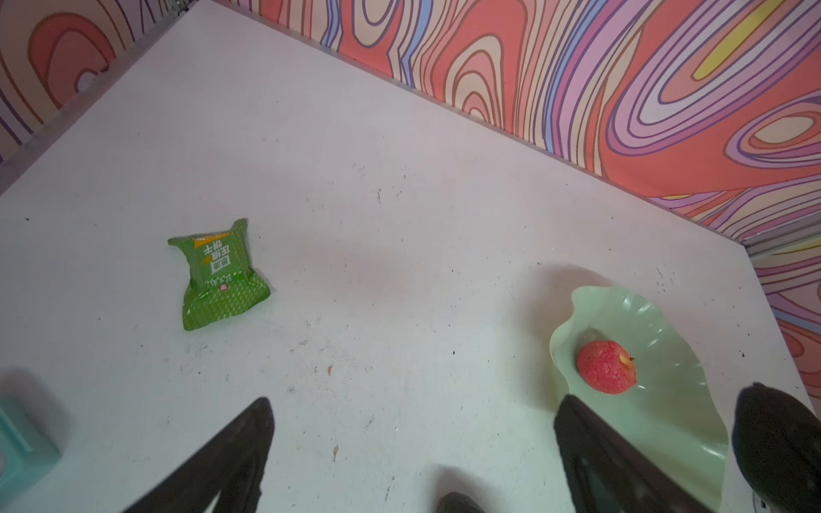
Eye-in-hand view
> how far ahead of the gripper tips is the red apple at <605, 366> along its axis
Roughly 17.0 cm ahead of the tips.
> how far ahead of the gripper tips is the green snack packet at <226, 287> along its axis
Roughly 16.0 cm ahead of the tips.
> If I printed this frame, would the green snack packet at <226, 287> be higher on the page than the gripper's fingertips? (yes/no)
Yes.
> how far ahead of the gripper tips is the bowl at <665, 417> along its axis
Roughly 16.0 cm ahead of the tips.
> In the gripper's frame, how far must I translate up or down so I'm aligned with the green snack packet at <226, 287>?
It's 5.6 cm down in the gripper's frame.
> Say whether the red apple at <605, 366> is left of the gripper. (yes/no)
No
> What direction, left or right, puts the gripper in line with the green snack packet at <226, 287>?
Should be left.
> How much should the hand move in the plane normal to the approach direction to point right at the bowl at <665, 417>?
To line the gripper up with the bowl at <665, 417> in its own frame, it should move 30.6 cm to the right and 23.3 cm down.
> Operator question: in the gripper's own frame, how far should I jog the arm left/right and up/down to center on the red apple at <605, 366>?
The gripper should go 21.8 cm to the right and 16.3 cm down.
